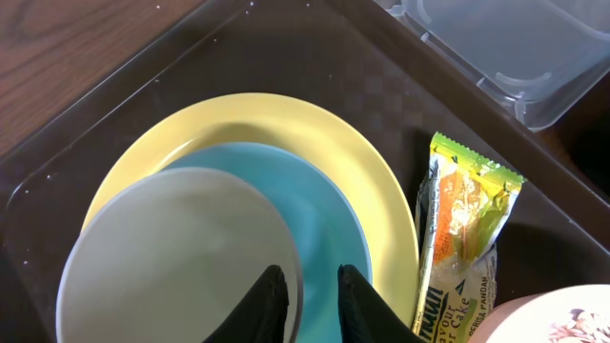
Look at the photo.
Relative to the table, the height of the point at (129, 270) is 6.2 cm.
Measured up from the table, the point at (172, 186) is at 6.6 cm.
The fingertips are 8.0 cm off the table.
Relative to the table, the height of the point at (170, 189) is 6.6 cm.
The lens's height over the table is 18.0 cm.
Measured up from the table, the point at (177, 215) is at 5.9 cm.
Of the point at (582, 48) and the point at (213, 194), the point at (213, 194) is higher.
